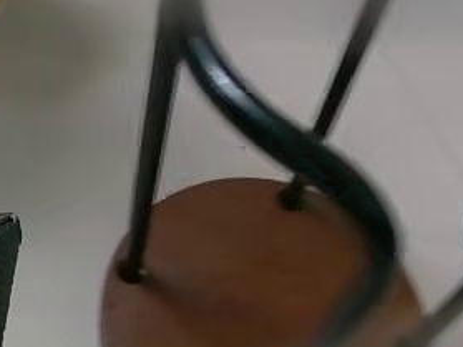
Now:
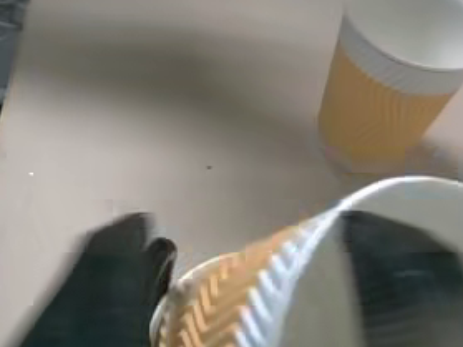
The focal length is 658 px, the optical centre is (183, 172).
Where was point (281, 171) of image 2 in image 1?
out of view
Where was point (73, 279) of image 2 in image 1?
on the gripper
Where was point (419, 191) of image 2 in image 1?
moved
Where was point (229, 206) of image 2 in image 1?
out of view
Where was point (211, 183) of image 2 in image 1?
out of view
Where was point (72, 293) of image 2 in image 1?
on the gripper
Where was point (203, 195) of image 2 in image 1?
out of view
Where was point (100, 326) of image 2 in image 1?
on the gripper
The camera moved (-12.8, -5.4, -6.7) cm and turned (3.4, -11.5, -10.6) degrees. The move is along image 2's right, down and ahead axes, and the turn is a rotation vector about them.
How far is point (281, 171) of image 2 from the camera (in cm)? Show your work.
Same point in image 1: out of view, so can't triangulate
Estimated depth ≈ 35.3 cm
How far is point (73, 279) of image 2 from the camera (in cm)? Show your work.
Same point in image 1: it moves with the camera, so can't triangulate
Estimated depth ≈ 7.5 cm
